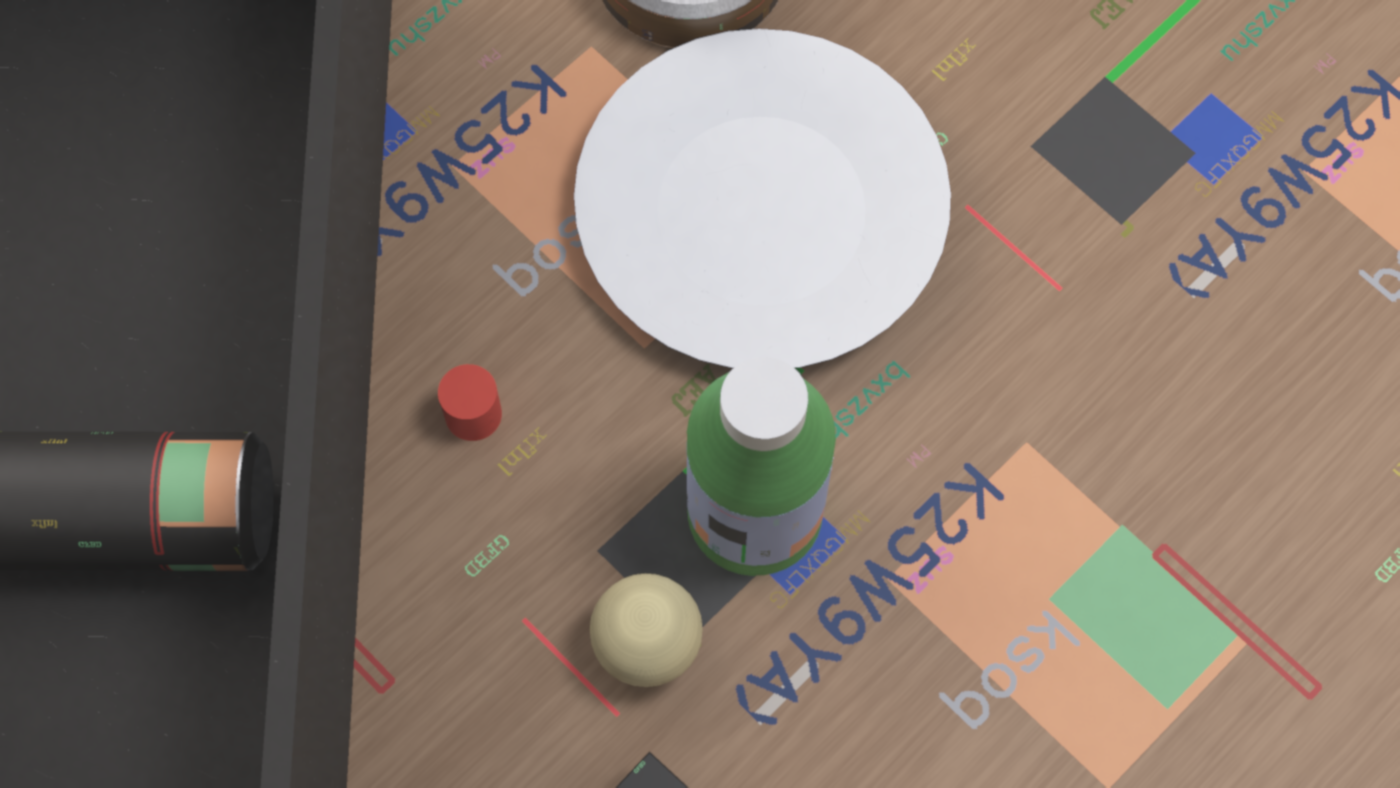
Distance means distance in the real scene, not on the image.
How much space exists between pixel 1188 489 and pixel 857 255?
0.538 ft

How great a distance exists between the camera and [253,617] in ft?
2.892

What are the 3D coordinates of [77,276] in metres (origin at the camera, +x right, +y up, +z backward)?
(-0.256, 0.048, -0.932)

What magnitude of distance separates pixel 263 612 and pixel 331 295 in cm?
14.0

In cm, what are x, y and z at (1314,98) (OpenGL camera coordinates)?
(26.2, 12.6, -96.6)

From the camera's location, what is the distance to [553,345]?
0.925 m

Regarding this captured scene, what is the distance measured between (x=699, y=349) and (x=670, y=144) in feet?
0.323

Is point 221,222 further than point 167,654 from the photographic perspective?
Yes

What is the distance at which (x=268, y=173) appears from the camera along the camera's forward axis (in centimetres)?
94.9

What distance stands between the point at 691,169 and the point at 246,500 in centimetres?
23.6

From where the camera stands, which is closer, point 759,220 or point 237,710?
point 237,710

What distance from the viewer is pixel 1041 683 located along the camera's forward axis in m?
0.876

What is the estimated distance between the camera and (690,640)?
0.848 metres

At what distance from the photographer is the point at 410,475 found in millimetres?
905

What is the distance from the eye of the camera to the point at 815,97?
0.954 meters

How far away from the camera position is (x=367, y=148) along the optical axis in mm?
910
